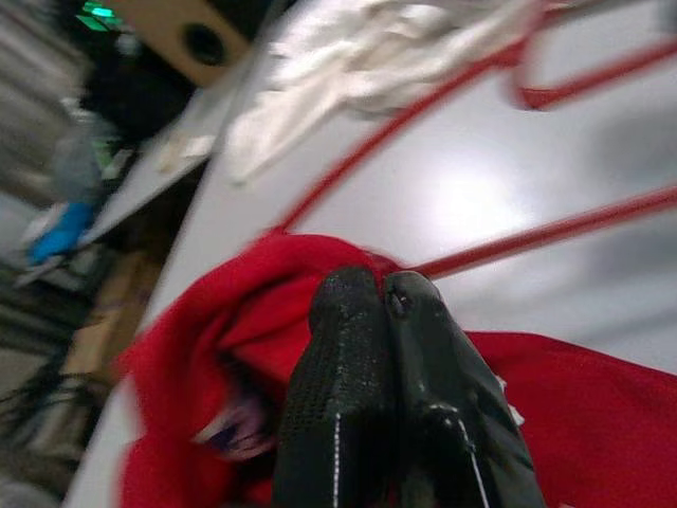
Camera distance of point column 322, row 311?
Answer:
The depth of point column 322, row 311 is 7.8cm.
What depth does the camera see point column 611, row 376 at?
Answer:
Point column 611, row 376 appears at a camera distance of 19.4cm.
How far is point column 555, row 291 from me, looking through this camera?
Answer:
Point column 555, row 291 is at a depth of 24.2cm.
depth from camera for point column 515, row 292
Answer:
The distance between the camera and point column 515, row 292 comes out to 25.7cm.
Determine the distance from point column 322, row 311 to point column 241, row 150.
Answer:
The segment joining point column 322, row 311 and point column 241, row 150 has a length of 58.5cm.
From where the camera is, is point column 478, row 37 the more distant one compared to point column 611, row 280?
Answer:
Yes
